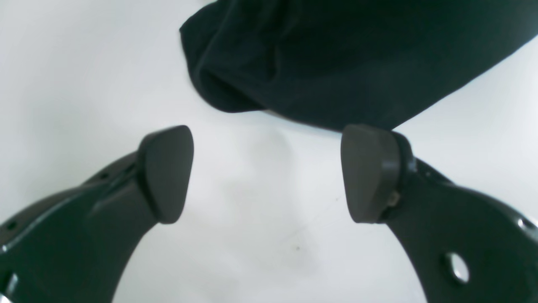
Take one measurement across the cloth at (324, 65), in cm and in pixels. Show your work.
Real size ≈ 23.9 cm
Opposite edges: (187, 65), (494, 65)
Apparent size = 494 - 187 = 307 px
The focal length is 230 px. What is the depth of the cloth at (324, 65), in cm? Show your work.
Depth = focal length · real size / apparent size = 230 · 23.9 / 307 = 17.9 cm
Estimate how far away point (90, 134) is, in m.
0.172
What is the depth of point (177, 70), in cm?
18.6
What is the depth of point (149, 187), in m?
0.075
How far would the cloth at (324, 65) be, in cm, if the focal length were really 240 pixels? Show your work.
Depth = focal length · real size / apparent size = 240 · 23.9 / 307 = 18.7 cm
